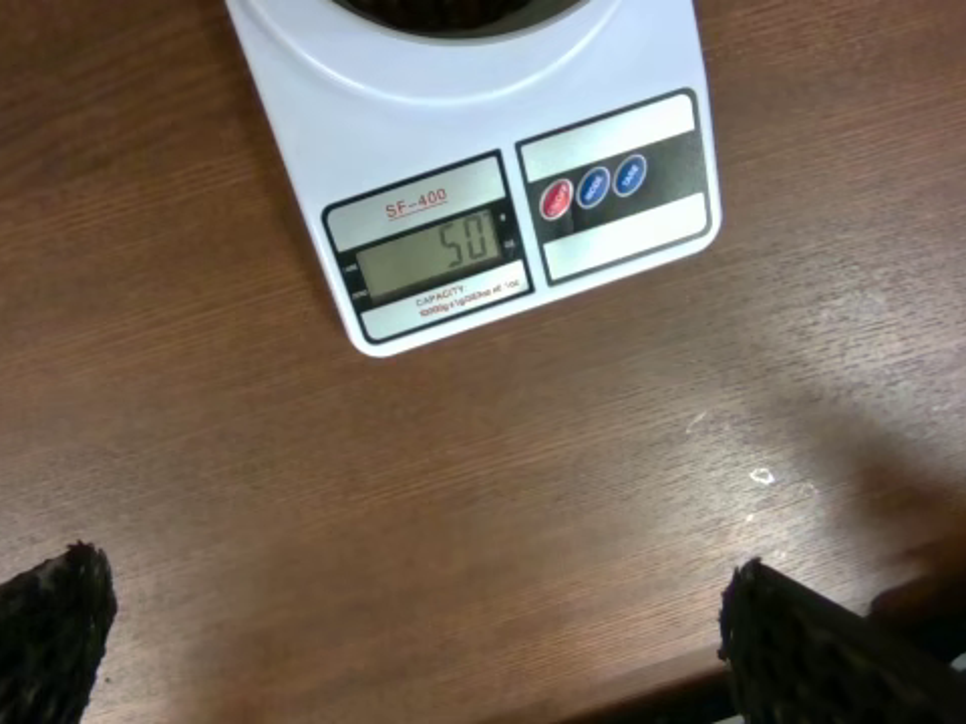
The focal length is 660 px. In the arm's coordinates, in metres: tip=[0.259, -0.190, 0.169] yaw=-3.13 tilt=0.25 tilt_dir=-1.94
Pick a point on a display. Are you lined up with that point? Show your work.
Display: at (449, 248)
Spot straight below the gripper: (385, 356)
Gap right in the image ≈ 0.023 m
Gap up in the image ≈ 0.042 m
Image right, in the arm's axes = (cos(yaw), sin(yaw)) = (cos(-3.13), sin(-3.13)) = (-1.000, -0.012)
Image up, in the arm's axes = (-sin(yaw), cos(yaw)) = (0.012, -1.000)
Move = gap right × image right + gap up × image up = 0.023 × (-1.000, -0.012) + 0.042 × (0.012, -1.000) = (-0.022, -0.042) m
Goal = tip + move = (0.259, -0.190) + (-0.022, -0.042) = (0.237, -0.232) m
Distance to move = √((-0.022)² + (-0.042)²) = 0.047 m
Lined up (within 0.02 m)? 0.047 ≥ 0.02, so no
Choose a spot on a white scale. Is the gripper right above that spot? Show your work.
White scale: at (498, 153)
Spot straight below the gripper: (385, 356)
Gap right in the image ≈ 0.039 m
Gap up in the image ≈ 0.076 m
Image right, in the arm's axes = (cos(yaw), sin(yaw)) = (cos(-3.13), sin(-3.13)) = (-1.000, -0.012)
Image up, in the arm's axes = (-sin(yaw), cos(yaw)) = (0.012, -1.000)
Move = gap right × image right + gap up × image up = 0.039 × (-1.000, -0.012) + 0.076 × (0.012, -1.000) = (-0.038, -0.076) m
Goal = tip + move = (0.259, -0.190) + (-0.038, -0.076) = (0.221, -0.266) m
Distance to move = √((-0.038)² + (-0.076)²) = 0.085 m
Lined up (within 0.02 m)? 0.085 ≥ 0.02, so no
